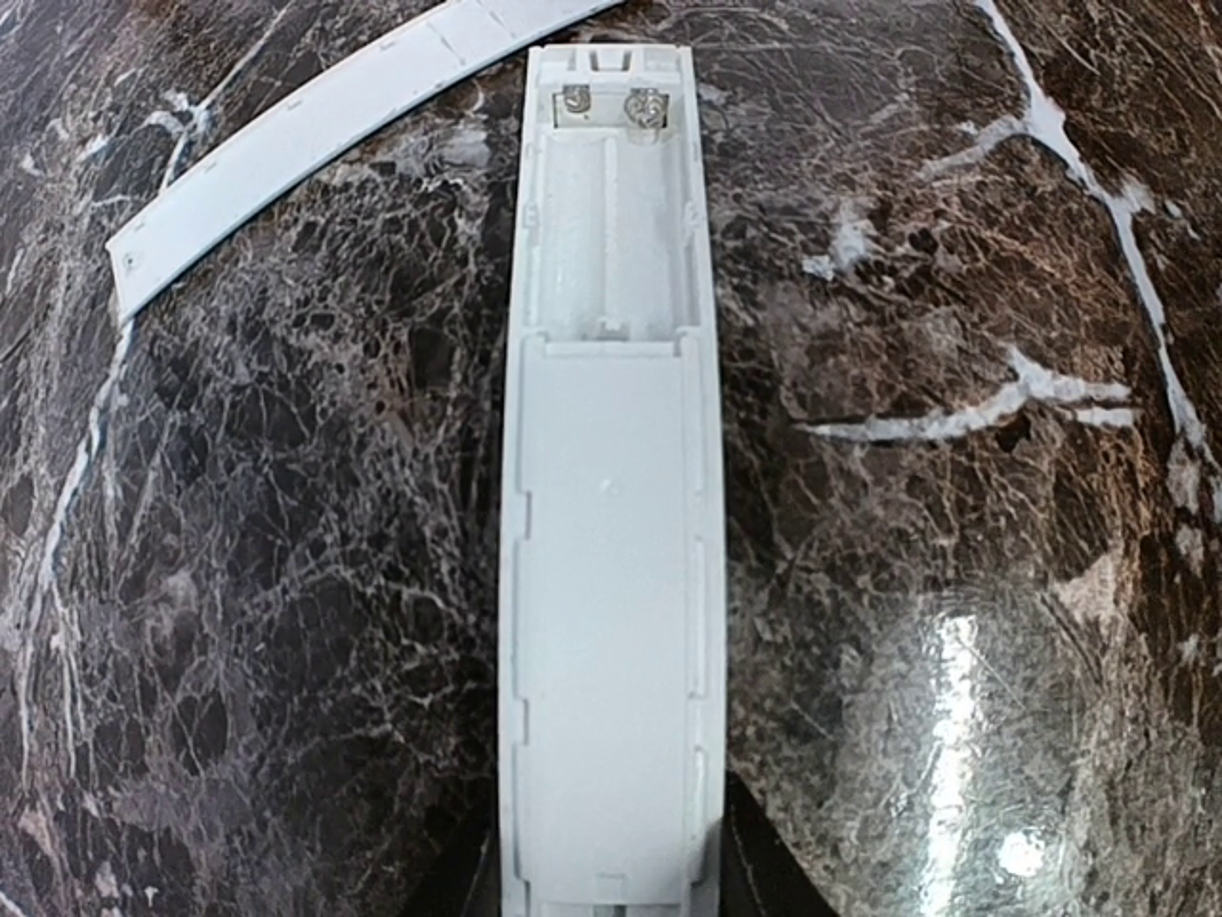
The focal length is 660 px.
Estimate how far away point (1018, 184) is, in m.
0.110
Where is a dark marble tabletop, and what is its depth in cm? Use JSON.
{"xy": [955, 287], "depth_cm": 10.7}
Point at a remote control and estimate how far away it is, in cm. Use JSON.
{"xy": [611, 574], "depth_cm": 8.3}
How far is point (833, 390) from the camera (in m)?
0.106
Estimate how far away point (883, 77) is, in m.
0.119
